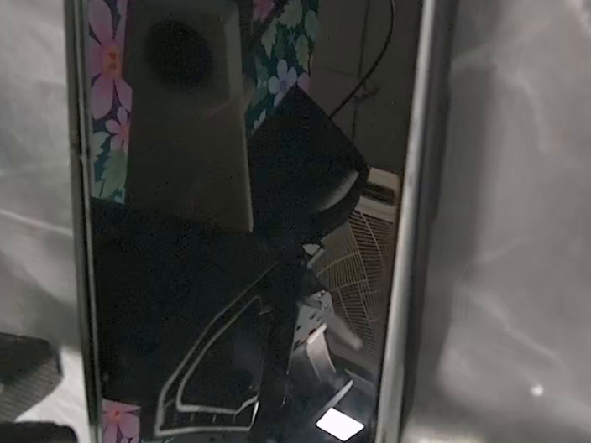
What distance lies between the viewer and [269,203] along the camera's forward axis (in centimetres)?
10.5

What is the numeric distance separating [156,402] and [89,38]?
6.8cm

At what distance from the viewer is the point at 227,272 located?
11.0 centimetres

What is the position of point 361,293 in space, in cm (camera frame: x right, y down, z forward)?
(1.2, 1.3, 10.1)

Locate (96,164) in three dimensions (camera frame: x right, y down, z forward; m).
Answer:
(-0.037, -0.010, 0.111)

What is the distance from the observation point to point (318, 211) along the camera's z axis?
103 mm

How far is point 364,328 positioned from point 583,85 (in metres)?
0.05

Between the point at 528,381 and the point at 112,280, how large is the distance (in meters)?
0.08

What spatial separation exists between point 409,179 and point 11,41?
9.6 centimetres

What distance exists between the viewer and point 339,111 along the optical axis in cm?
9.9

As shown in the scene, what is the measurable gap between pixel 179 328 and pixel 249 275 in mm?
19

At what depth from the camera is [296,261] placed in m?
0.10

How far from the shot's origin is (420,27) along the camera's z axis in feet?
0.30

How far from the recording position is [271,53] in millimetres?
102

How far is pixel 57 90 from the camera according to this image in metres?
0.13

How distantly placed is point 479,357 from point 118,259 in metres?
0.07

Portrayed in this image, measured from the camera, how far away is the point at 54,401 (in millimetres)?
152

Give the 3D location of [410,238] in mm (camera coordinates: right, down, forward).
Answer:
(20, 3, 96)

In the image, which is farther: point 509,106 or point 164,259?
point 164,259
